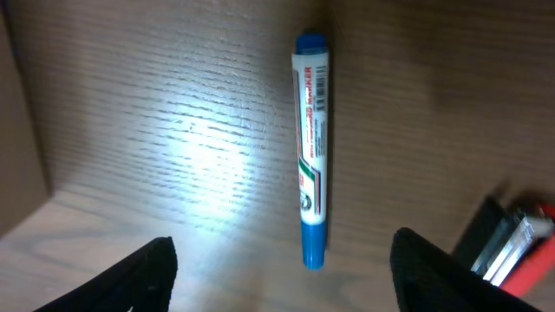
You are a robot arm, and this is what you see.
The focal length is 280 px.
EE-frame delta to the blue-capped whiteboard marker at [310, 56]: right: 1.5 centimetres; up: 5.9 centimetres; forward: 5.4 centimetres
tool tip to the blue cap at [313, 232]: 7.5 centimetres
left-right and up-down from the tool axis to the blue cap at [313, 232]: right: 2.2 centimetres; down: 3.9 centimetres
